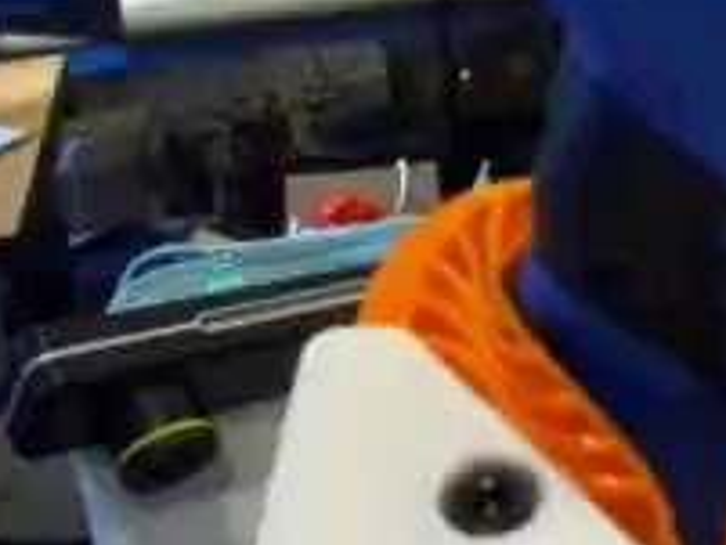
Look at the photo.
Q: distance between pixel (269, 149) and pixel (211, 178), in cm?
About 11.6 centimeters, straight-line.
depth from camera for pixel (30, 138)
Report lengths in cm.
That's 152.9 centimeters.
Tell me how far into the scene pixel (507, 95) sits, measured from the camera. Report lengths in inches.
About 91.2 inches.
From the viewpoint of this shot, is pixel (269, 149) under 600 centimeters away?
Yes
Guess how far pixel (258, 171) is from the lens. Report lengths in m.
The depth is 2.432 meters.
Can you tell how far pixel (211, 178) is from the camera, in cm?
Roughly 243.6 centimeters.
